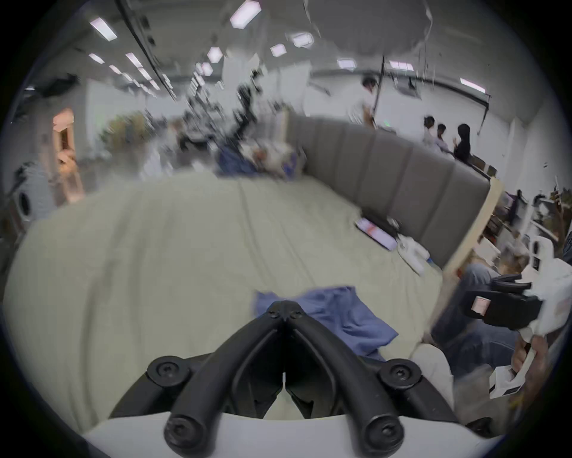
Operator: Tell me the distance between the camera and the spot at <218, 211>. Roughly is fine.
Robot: 52 cm
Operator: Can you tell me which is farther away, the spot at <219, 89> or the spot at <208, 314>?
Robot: the spot at <219, 89>
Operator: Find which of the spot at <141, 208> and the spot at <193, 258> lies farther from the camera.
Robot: the spot at <141, 208>
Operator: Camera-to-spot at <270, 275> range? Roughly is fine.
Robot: 36 cm
